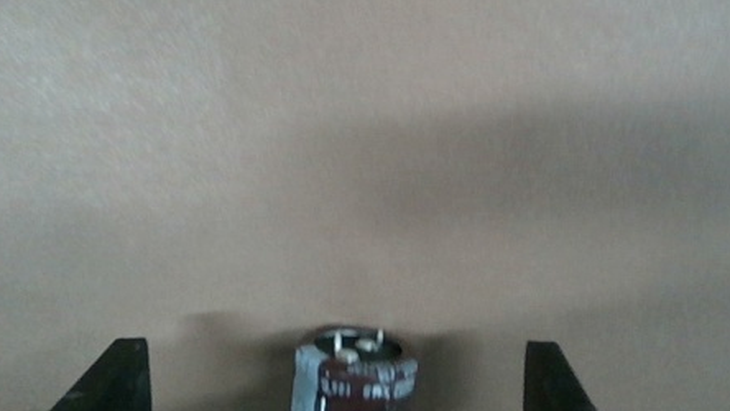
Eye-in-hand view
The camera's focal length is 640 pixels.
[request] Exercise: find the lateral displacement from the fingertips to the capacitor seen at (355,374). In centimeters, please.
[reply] 0.6 cm to the right
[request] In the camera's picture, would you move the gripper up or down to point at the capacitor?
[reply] up
